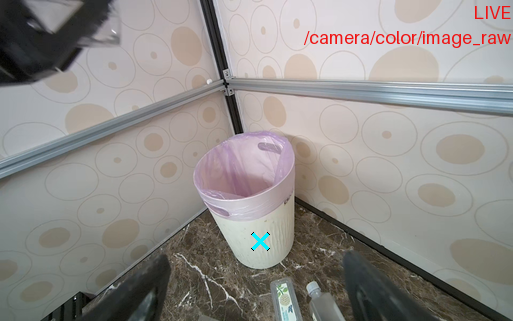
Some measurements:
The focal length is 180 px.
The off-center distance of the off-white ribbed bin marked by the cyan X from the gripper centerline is 1.5 cm right.
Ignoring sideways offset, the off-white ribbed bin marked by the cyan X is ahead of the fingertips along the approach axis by 25.0 cm.
